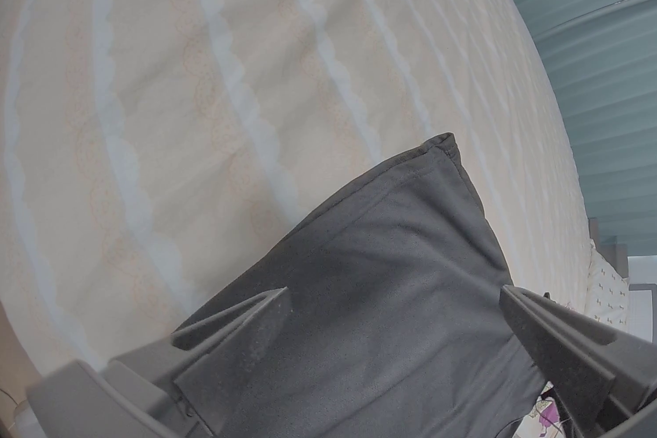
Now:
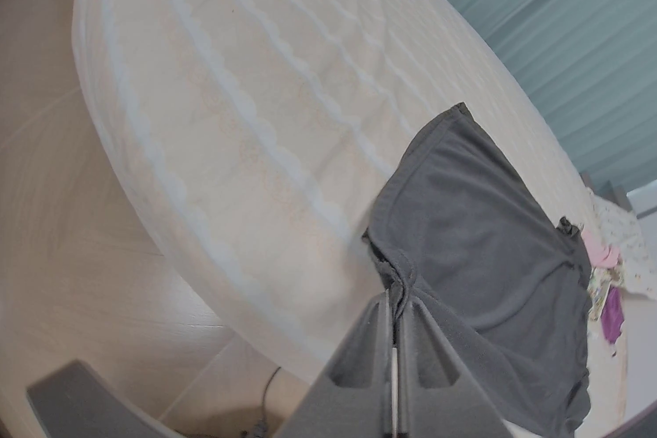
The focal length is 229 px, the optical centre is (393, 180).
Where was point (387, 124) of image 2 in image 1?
[235, 198]
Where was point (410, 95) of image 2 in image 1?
[337, 122]
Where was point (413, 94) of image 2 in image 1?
[347, 117]
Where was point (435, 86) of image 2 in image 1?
[414, 100]
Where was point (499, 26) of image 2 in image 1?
[555, 31]
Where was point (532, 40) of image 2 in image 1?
[588, 59]
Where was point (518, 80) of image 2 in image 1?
[558, 98]
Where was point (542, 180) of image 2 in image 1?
[540, 250]
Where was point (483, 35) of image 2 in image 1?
[534, 36]
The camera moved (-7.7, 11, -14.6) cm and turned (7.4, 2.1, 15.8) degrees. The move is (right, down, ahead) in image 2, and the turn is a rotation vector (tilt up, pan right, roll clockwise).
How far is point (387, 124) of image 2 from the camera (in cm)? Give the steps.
Same point in image 1: (235, 198)
Lens distortion: too large to triangulate
Estimated depth ≈ 25.0 cm
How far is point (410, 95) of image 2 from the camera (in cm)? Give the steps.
Same point in image 1: (337, 122)
Lens distortion: small
Corrected for the turn = (337, 122) rotated by (-7.4, -2.1, -15.8) degrees = (320, 170)
Disparity in x = 320 - 410 = -90 px
Pixels from centre = 320 - 393 = -73 px
Depth = (focal length * move right - pixels from centre * move ahead) / disparity = (229 * (-7.7) - (-73) * (-14.6)) / (-90) = (-1763.3 - 1065.8) / (-90) = -2829.1 / (-90) = 31.4 cm
